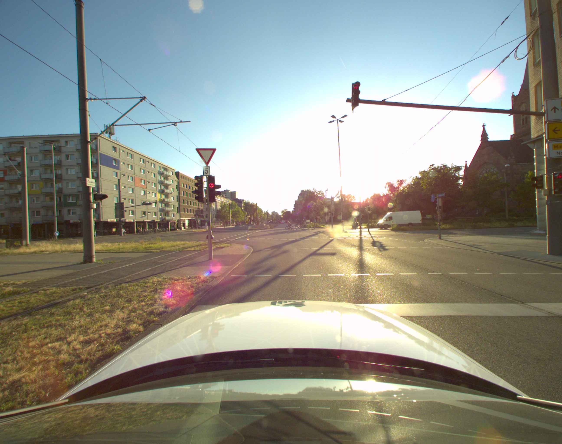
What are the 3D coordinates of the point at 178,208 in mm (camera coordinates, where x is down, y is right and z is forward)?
(-4122, -37681, 74335)

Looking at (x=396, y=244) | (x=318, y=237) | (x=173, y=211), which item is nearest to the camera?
(x=396, y=244)

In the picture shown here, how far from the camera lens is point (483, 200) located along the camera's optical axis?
41.1m

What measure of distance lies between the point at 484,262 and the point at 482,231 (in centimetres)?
2027

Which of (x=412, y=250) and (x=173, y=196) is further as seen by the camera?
(x=173, y=196)

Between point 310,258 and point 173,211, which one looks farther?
point 173,211

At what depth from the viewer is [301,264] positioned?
7.40 m

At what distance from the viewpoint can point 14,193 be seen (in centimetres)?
4253

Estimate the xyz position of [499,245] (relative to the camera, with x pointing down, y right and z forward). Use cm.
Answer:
(129, 1144, 1123)

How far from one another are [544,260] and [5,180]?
7684 cm

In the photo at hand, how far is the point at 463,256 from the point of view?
8.63m

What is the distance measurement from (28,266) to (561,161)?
98.2m

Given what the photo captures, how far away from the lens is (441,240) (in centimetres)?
1494

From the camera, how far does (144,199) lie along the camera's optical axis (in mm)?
56603

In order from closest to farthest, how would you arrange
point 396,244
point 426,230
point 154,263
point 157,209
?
point 154,263 → point 396,244 → point 426,230 → point 157,209

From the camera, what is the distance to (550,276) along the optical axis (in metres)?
5.52

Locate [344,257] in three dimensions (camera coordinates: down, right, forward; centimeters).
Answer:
(151, 247, 868)

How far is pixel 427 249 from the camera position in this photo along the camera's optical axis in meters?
10.9

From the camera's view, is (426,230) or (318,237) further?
(426,230)

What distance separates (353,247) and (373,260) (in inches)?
141

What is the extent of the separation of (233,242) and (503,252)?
15.7 m

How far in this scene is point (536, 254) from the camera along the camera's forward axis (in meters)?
8.58

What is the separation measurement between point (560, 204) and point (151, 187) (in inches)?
3962
